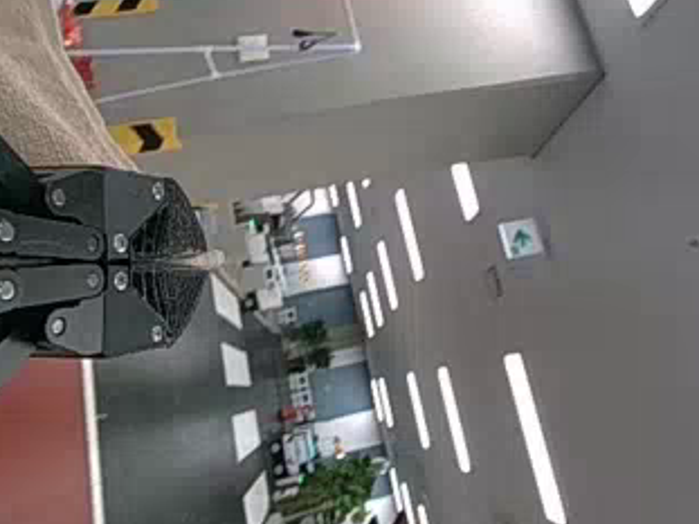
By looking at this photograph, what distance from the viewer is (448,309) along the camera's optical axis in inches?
213.65

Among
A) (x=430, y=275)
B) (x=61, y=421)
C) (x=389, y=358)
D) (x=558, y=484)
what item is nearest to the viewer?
(x=61, y=421)

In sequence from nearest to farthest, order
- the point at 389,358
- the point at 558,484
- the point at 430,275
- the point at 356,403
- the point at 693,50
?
the point at 693,50 → the point at 558,484 → the point at 430,275 → the point at 389,358 → the point at 356,403

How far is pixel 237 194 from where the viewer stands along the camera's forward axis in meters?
2.617

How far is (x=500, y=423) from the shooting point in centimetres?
442.7

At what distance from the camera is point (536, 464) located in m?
3.683

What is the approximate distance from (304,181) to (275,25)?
2.602 feet

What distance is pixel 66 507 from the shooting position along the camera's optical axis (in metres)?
2.277

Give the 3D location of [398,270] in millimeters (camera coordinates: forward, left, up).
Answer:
(7679, -784, -140)

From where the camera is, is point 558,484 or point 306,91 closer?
point 306,91

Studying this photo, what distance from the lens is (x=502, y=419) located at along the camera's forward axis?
4.355 metres

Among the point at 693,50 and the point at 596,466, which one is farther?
the point at 596,466

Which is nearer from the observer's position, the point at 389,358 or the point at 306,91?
the point at 306,91

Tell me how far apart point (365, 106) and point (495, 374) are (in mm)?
3056

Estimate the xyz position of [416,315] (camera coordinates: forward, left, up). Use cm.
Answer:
(709.7, -98.8, -78.5)

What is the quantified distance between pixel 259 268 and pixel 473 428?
472.2 centimetres

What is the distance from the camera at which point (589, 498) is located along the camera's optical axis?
118.50 inches

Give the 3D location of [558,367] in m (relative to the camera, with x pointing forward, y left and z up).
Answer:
(3.110, -1.358, -0.686)

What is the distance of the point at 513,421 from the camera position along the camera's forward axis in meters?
4.080

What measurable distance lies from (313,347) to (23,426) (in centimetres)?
1218.7

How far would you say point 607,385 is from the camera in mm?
2590

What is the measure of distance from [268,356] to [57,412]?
8688mm

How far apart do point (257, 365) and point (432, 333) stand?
13.304ft
